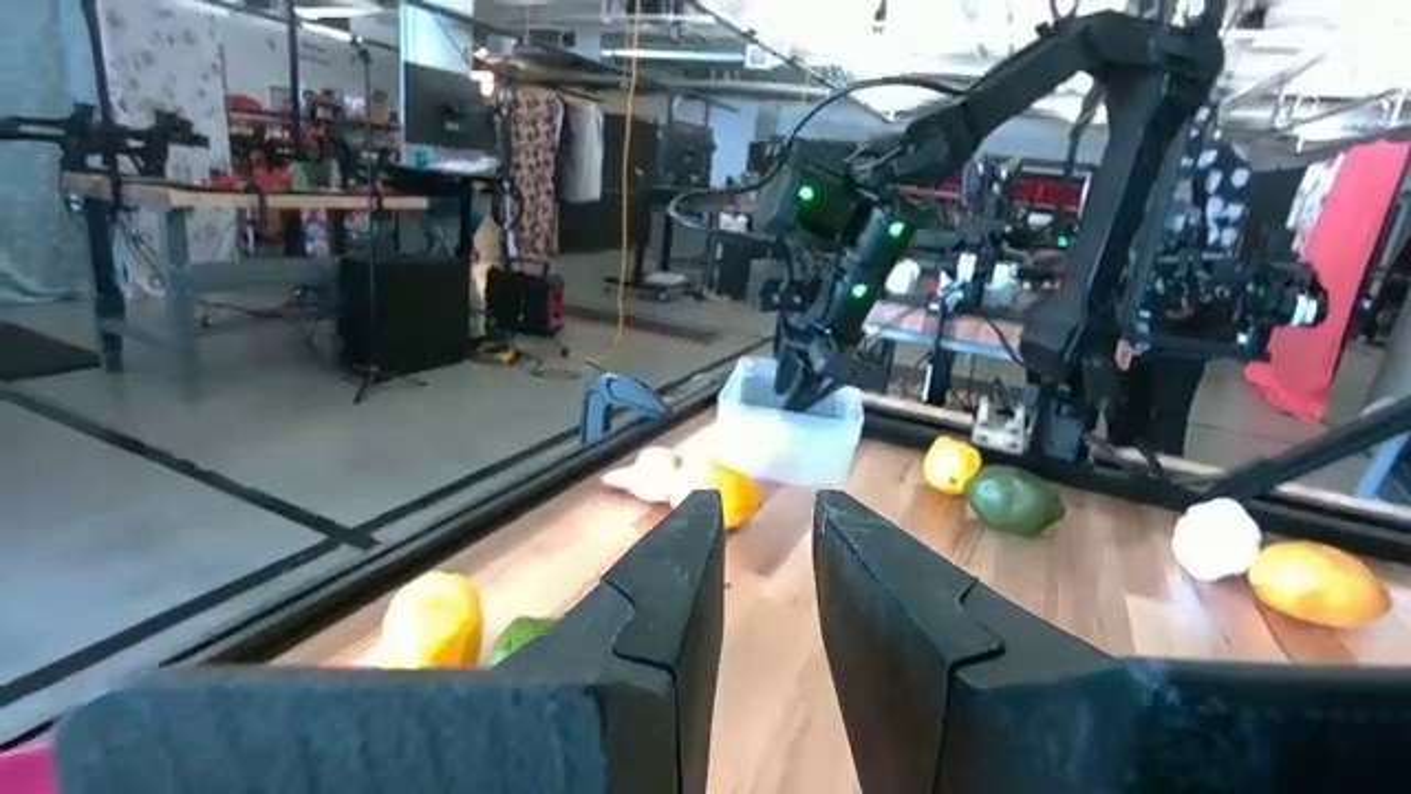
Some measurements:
Q1. Does a 0.08 metres opening suffice to grasp the green fruit at column 1017, row 503 across its width?
A1. Yes

Q2. How far does the green fruit at column 1017, row 503 lie from the point of view of this shot?
A2. Maybe 0.563 metres.

Q3. Estimate how far from the lens the yellow lemon at column 433, row 620 is.
A3. Approximately 0.324 metres.

Q4. What is the distance between the green fruit at column 1017, row 503 and the yellow lemon at column 433, row 620, measured point to point?
A4. The distance is about 0.440 metres.

